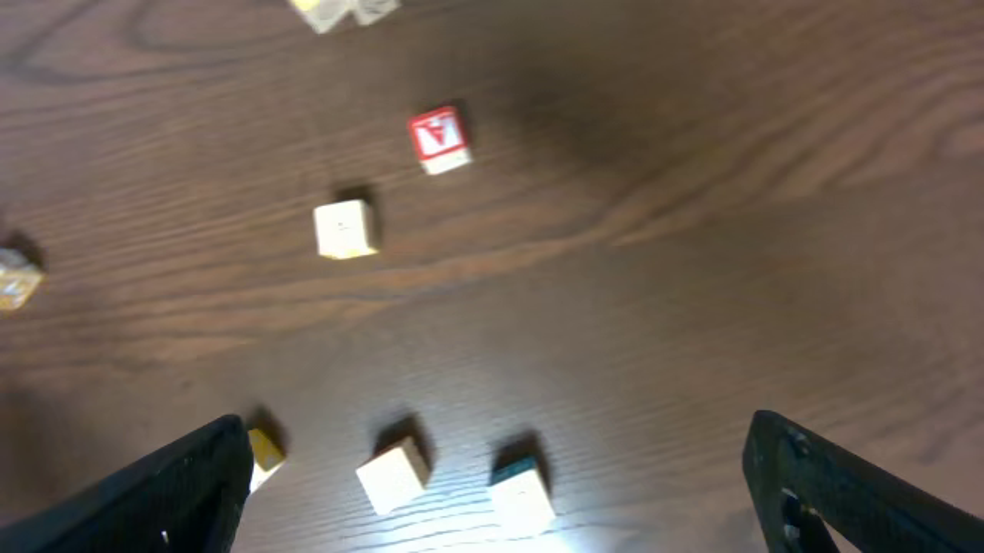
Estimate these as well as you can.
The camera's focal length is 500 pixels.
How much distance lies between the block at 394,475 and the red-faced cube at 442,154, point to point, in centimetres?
roughly 19.7 centimetres
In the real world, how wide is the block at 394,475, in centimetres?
roughly 3.8 centimetres
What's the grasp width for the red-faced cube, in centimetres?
roughly 3.2 centimetres
